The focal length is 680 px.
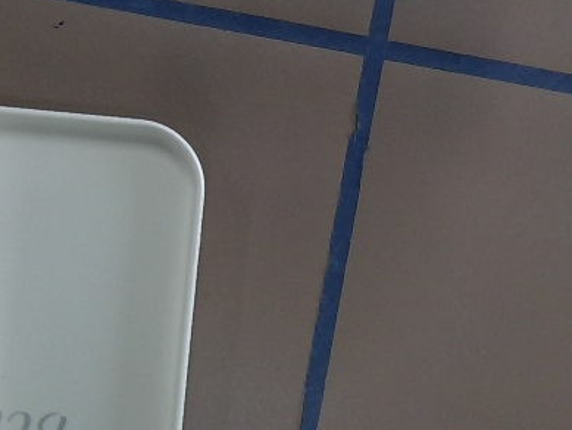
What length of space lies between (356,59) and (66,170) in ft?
0.516

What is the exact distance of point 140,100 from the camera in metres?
0.342

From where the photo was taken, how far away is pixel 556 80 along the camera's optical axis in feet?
1.153

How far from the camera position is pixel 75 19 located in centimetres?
33.9

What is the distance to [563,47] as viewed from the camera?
13.82 inches

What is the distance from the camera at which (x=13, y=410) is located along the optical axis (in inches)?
13.58

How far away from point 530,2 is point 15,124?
0.886 feet

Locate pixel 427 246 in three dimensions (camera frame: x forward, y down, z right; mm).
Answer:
(352, 16, 73)

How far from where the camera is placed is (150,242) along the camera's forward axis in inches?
13.53

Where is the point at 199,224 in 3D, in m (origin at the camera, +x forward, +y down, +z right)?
(0.341, 0.005, -0.043)

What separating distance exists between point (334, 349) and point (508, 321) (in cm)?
9.1

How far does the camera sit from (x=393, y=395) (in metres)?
0.355

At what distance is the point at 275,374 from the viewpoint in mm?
351

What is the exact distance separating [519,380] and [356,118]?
0.160 m

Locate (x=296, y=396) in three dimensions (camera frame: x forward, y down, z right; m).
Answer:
(0.352, 0.093, 0.005)

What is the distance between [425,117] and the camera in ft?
1.147

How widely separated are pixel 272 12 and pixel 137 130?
0.091 meters

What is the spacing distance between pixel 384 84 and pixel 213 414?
0.621 feet
